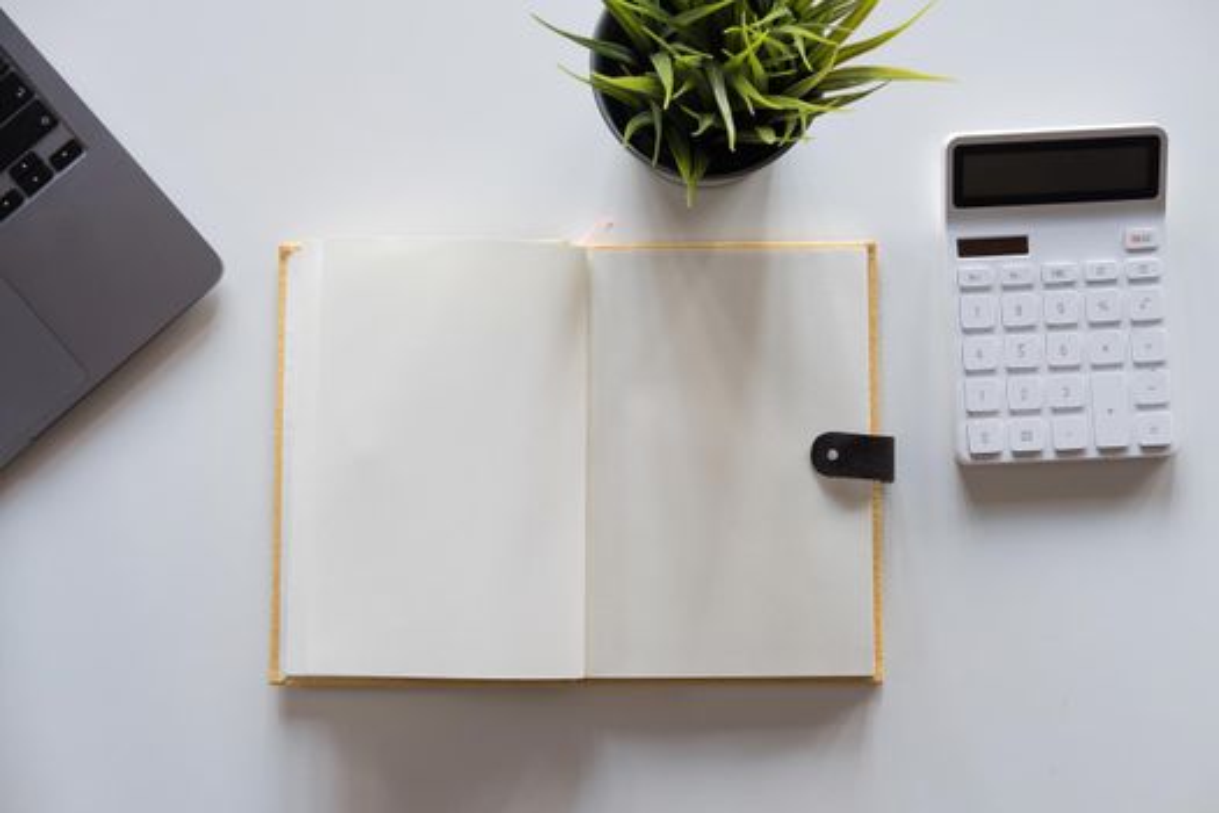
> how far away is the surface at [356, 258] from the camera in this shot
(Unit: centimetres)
74.8
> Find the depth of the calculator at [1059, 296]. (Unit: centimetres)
75.9
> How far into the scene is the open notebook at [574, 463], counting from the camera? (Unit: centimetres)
75.1
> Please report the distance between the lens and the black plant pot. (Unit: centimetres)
73.2
